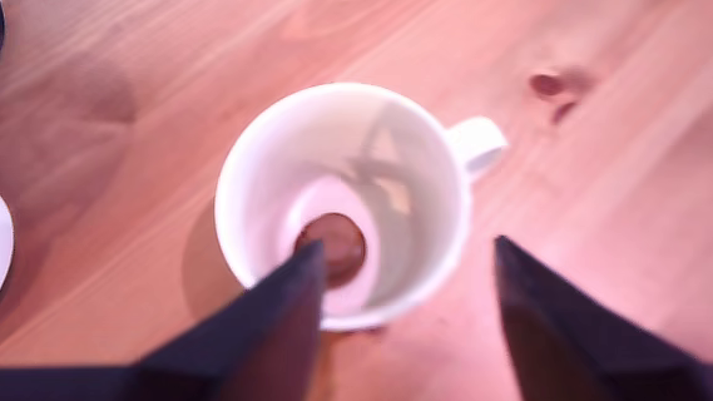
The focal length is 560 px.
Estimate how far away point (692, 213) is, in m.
0.268
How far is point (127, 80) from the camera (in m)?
0.276
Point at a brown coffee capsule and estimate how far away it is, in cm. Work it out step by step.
Position in the image: (333, 243)
Endpoints: (312, 221), (356, 274)
Apparent span = √((356 − 312)² + (274 − 221)²) = 69 px
True span ≈ 3.0 cm
Distance = focal length × true span ÷ apparent span = 560 × 3.0 ÷ 69 = 24.3 cm
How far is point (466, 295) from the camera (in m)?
0.247
